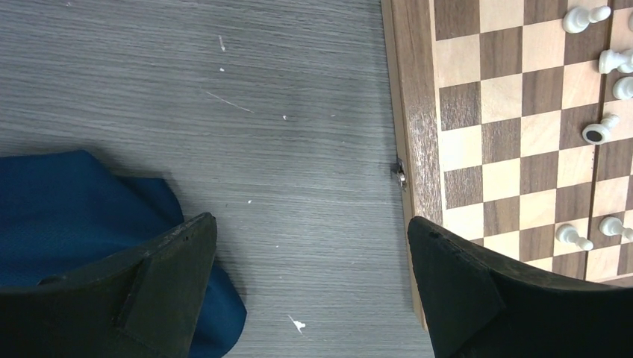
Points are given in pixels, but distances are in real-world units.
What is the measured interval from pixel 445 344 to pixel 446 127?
16.4 cm

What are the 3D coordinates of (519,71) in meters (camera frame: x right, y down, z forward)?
(0.142, -0.076, 0.223)

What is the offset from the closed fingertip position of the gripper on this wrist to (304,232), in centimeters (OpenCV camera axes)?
(-0.7, 2.5, 12.3)

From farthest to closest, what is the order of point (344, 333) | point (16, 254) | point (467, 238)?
point (344, 333) > point (467, 238) > point (16, 254)

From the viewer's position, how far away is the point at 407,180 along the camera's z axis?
24.4cm

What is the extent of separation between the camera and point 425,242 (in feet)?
0.406

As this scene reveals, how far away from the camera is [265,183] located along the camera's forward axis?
0.258 m

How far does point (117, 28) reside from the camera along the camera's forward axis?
22.0cm

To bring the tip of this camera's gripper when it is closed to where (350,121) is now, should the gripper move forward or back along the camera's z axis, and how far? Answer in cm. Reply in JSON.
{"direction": "forward", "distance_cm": 10.1}

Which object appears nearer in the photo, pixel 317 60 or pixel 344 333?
pixel 317 60

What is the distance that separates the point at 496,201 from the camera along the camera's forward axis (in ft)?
0.822

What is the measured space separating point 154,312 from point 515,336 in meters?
0.092

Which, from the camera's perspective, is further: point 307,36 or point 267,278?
point 267,278

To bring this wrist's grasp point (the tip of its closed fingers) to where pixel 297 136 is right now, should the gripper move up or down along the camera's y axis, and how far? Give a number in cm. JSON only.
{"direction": "up", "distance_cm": 5.3}

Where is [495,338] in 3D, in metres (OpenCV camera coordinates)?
(0.042, 0.037, 0.076)

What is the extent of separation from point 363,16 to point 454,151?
11.8 cm

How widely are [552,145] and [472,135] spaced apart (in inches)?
2.52

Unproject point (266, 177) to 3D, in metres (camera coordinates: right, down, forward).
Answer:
(-0.039, -0.003, 0.257)

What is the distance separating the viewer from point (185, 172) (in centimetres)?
25.1

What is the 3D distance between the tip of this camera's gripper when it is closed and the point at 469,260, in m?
0.075

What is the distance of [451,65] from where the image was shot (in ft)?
0.717

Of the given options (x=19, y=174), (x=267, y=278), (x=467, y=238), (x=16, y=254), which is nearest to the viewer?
(x=16, y=254)

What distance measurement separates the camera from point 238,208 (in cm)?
26.2

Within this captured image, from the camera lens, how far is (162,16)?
0.220 m

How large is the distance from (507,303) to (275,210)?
0.209 m

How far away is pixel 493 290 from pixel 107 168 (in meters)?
0.265
